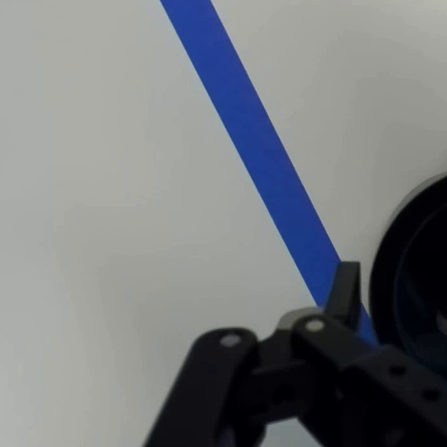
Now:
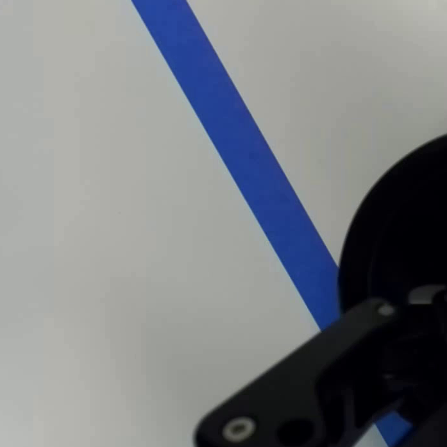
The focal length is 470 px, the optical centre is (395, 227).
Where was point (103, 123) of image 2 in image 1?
[126, 112]
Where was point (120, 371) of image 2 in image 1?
[135, 341]
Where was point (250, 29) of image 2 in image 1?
[271, 34]
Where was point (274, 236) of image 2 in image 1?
[283, 228]
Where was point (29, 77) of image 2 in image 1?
[54, 63]
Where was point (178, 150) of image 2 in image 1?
[197, 143]
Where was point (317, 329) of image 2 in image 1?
[318, 313]
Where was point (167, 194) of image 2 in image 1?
[185, 183]
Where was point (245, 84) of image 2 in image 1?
[264, 85]
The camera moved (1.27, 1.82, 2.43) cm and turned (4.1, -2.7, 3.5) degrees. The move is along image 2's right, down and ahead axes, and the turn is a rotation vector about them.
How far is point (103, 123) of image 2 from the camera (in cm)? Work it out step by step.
Same point in image 1: (126, 112)
Lens distortion: small
Without the rotation = (126, 112) rotated by (-4.1, 2.7, -3.5) degrees = (153, 165)
Parallax in x = 153 − 103 = 50 px
Pixels from centre = 153 − 395 = -242 px
Depth = (focal length × move right − pixels from centre × move ahead) / parallax = (470 × 1.27 − (-242) × 2.43) / 50 = (596.9 − (-588.06)) / 50 = 1184.96 / 50 = 23.7 cm
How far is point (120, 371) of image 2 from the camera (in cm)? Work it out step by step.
Same point in image 1: (135, 341)
Lens distortion: small
Without the rotation = (135, 341) rotated by (-4.1, 2.7, -3.5) degrees = (166, 389)
Parallax in x = 166 − 120 = 46 px
Pixels from centre = 166 − 395 = -229 px
Depth = (focal length × move right − pixels from centre × move ahead) / parallax = (470 × 1.27 − (-229) × 2.43) / 46 = (596.9 − (-556.47)) / 46 = 1153.37 / 46 = 25.1 cm
